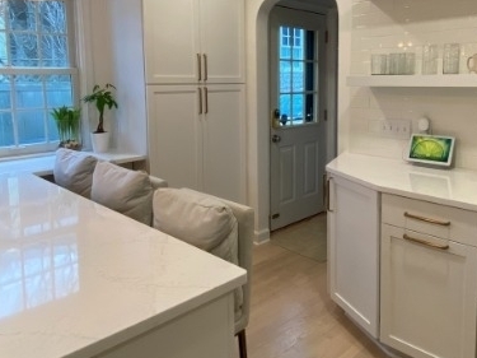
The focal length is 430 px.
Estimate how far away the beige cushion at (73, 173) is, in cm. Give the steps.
Edges: (79, 150), (70, 191)
Real span ≈ 23.2 cm
Span in pixels = √((79 − 70)² + (191 − 150)²) = 42 px
Depth = focal length × real span ÷ span in pixels = 430 × 23.2 ÷ 42 = 237.5 cm
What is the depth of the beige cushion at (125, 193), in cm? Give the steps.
Edges: (91, 184), (152, 201)
Real span ≈ 28.3 cm
Span in pixels = √((152 − 91)² + (201 − 184)²) = 63 px
Depth = focal length × real span ÷ span in pixels = 430 × 28.3 ÷ 63 = 193.2 cm
